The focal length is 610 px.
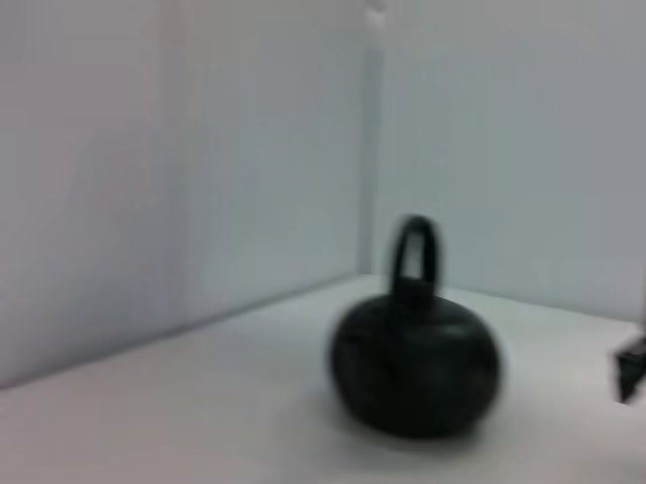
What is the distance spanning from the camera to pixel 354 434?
1.480 ft

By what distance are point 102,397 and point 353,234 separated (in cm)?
52.2

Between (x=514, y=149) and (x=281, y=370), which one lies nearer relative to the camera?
(x=281, y=370)

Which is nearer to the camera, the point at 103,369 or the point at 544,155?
the point at 103,369

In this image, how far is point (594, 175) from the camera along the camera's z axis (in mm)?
801

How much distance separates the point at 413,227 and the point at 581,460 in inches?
7.88

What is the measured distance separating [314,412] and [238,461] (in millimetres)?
90

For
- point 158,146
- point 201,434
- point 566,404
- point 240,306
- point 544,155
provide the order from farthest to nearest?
point 544,155, point 240,306, point 158,146, point 566,404, point 201,434

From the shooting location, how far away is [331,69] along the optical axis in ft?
2.729

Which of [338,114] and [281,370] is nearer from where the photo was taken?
[281,370]

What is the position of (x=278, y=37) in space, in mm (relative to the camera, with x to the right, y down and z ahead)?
(-45, -244, 730)

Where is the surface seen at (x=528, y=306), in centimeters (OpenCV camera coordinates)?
(29.2, 8.5, 85.0)

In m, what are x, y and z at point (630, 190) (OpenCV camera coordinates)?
(0.396, -0.068, 0.782)

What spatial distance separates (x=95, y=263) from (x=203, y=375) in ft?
0.469

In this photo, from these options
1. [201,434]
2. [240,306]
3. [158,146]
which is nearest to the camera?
[201,434]

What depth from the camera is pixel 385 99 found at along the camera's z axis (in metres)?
0.932

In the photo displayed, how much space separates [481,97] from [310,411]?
0.555 m

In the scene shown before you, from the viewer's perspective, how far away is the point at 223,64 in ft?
2.173

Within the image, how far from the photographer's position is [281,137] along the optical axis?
76.2 cm

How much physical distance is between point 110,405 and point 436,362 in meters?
0.251

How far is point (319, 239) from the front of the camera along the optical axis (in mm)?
865

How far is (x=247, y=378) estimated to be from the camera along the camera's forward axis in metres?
0.544

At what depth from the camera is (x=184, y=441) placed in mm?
429
